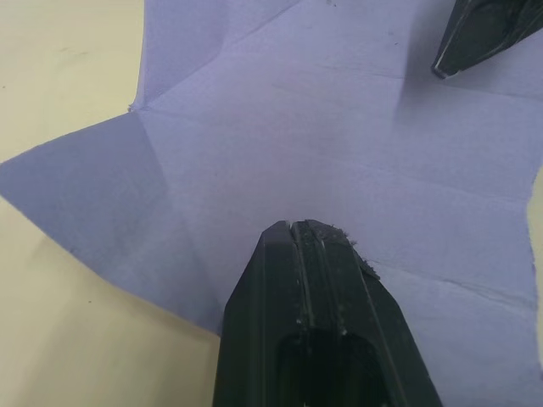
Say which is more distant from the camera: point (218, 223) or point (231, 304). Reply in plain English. The farther one is point (218, 223).
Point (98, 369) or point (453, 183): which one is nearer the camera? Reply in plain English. The nearer one is point (98, 369).
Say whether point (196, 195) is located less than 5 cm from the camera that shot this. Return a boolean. False
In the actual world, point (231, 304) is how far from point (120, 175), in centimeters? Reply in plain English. Around 5.7 cm.
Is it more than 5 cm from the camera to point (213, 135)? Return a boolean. True
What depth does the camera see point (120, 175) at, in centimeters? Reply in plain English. 10.0 cm, roughly.
